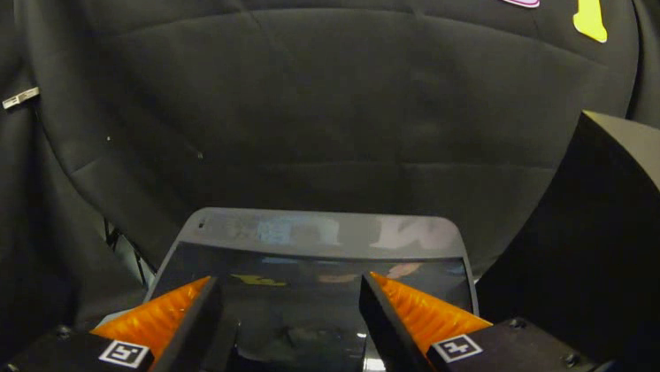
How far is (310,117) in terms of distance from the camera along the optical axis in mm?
506

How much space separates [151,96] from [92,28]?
0.238m

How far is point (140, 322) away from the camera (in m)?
0.087

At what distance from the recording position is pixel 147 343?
7.5cm

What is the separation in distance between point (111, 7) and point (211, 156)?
1.421ft

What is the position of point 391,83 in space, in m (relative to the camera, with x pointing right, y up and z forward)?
(0.113, 0.202, 0.464)

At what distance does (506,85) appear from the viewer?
45.6cm

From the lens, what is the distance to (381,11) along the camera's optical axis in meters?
0.373

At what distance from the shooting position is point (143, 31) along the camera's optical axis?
1.177ft

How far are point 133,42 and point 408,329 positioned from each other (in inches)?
23.97

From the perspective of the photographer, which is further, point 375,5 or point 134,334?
point 375,5

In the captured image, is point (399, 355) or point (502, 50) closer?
point (399, 355)

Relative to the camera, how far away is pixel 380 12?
1.232 feet

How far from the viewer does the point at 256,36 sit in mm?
397

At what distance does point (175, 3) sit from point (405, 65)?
423mm

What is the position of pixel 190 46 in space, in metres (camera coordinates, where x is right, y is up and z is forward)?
(-0.237, 0.278, 0.396)

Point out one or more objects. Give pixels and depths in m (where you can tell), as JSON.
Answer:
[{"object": "washing machine lid", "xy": [318, 255]}, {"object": "cloth wall", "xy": [283, 104], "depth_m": 0.488}, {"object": "washer", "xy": [310, 335]}]

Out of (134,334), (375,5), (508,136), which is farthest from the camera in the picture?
(508,136)
